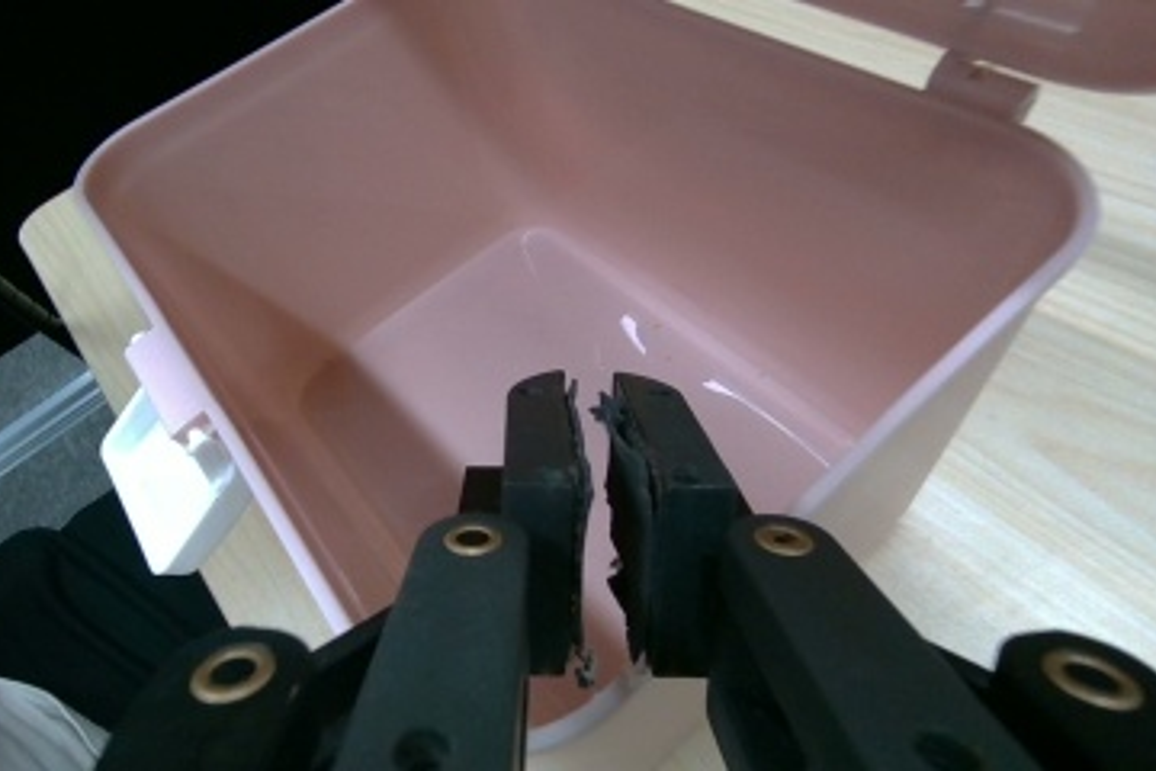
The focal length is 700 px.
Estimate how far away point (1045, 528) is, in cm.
21.2
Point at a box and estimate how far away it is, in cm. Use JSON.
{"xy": [489, 191], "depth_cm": 31.2}
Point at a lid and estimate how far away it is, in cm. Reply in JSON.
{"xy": [1090, 43], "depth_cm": 12.2}
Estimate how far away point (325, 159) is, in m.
0.250
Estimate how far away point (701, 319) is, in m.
0.280
